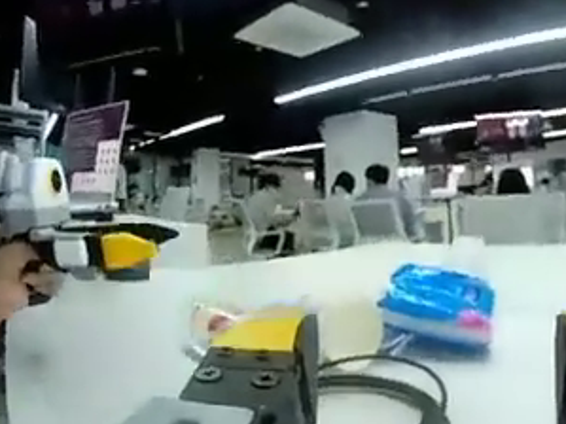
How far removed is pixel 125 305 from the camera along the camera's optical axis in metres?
0.604

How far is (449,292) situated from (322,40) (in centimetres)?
404.0

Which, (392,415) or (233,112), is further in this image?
(233,112)

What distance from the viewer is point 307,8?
3.345 meters

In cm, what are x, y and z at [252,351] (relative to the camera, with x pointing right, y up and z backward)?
(-1.1, -3.8, -10.8)

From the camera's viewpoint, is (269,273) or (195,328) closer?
(195,328)

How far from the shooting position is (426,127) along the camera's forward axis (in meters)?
5.046

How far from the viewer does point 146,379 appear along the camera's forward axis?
350mm

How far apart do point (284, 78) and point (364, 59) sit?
48.73 inches

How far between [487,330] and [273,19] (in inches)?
148.82

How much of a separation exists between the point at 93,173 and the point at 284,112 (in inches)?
186.83

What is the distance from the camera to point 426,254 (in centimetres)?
106.3

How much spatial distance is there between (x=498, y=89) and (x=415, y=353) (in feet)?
17.022

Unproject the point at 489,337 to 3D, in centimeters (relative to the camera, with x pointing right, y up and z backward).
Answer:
(18.8, -13.1, -34.2)

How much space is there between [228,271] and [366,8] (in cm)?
359.6

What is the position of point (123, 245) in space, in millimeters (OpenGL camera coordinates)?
(-143, -33, -335)

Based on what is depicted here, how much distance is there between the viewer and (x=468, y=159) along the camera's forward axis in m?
4.531

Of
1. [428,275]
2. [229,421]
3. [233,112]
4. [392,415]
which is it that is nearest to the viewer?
[229,421]

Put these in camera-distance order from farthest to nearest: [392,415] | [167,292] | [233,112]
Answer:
1. [233,112]
2. [167,292]
3. [392,415]

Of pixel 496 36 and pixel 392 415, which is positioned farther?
pixel 496 36

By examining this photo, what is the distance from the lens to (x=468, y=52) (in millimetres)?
3893

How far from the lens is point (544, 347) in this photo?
12.91 inches

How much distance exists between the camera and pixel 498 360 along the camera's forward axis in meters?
0.327
